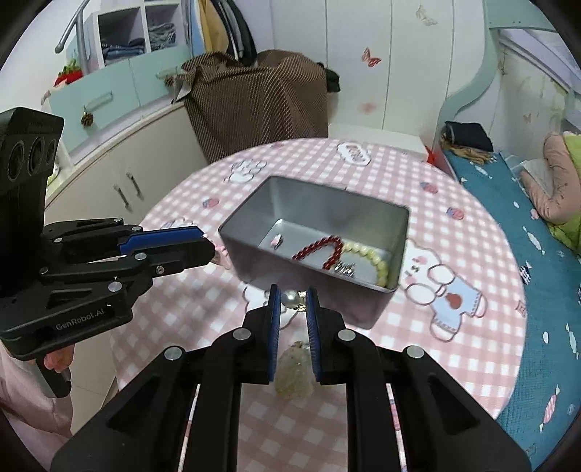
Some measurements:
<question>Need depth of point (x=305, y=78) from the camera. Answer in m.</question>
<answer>0.767 meters</answer>
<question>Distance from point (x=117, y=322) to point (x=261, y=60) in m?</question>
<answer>1.490 meters</answer>
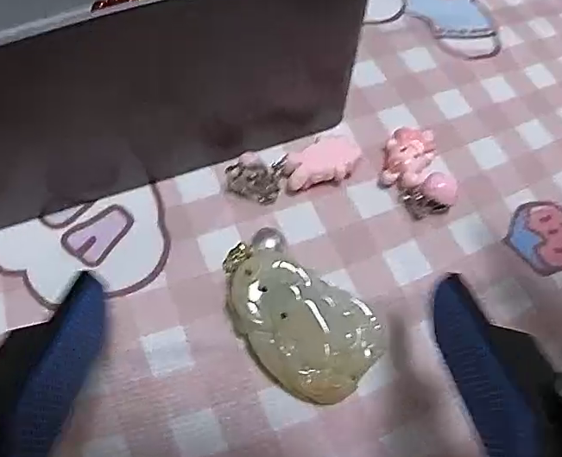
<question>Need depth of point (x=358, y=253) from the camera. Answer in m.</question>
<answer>0.155 meters</answer>
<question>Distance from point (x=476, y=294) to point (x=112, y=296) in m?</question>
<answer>0.105 meters</answer>
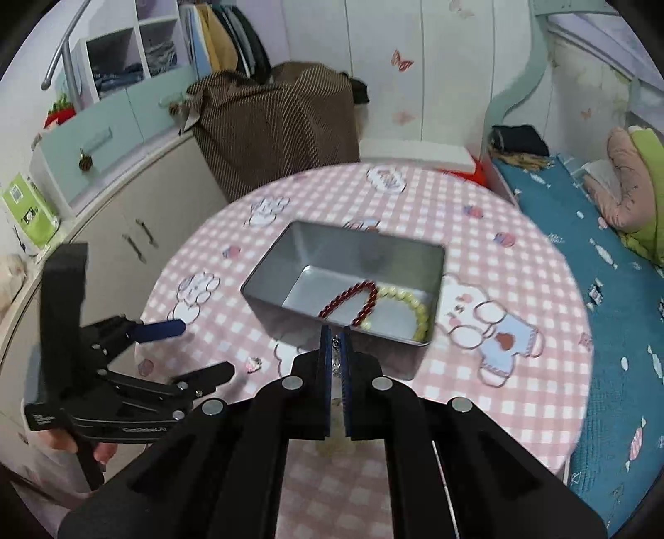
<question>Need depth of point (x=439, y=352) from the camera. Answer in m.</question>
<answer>0.202 meters</answer>
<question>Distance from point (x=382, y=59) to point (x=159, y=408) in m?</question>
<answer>1.555 meters</answer>
